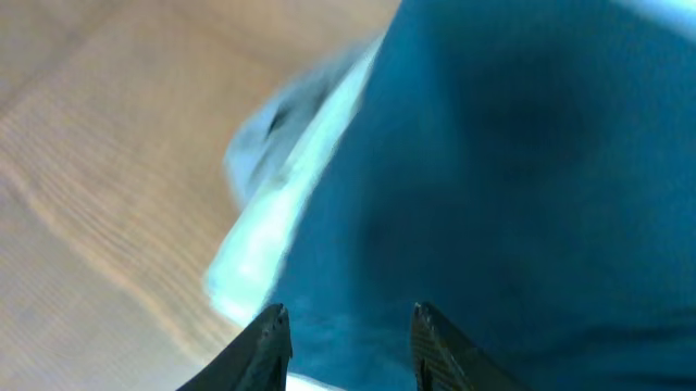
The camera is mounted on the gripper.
1. Would pixel (149,358) be more than 60 cm from the camera in this shot?
No
2. Distance from pixel (129,87) to pixel (458,317)? Use centimeters.
32.4 cm
3. Which is closer to the camera if you compare pixel (136,310) and pixel (458,317)?
Pixel (458,317)
4. Which is closer: pixel (129,87), pixel (65,303)?
Pixel (65,303)
5. How far away from the viewer does pixel (89,349) sit? Use centimeters.
25.2 cm
